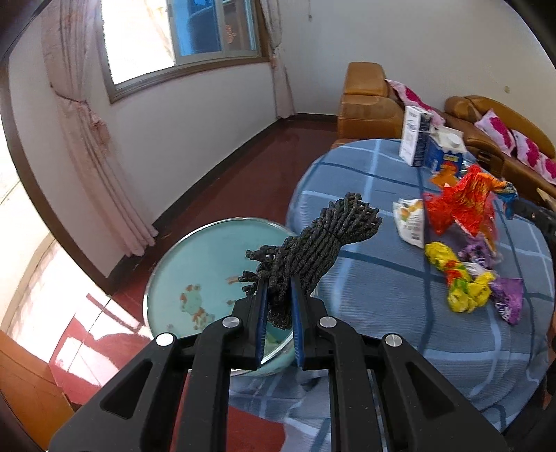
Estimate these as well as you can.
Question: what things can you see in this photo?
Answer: there's a black gripper, a pale round tub, a blue checked cloth, some colourful packets, a couple of boxes, brown seats with pink cushions, a window and curtains.

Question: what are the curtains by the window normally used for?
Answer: they're used to block light and give privacy.

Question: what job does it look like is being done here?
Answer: it looks like the colourful packets are being picked up and sorted or tidied away.

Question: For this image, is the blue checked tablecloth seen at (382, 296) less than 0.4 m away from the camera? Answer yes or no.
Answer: yes

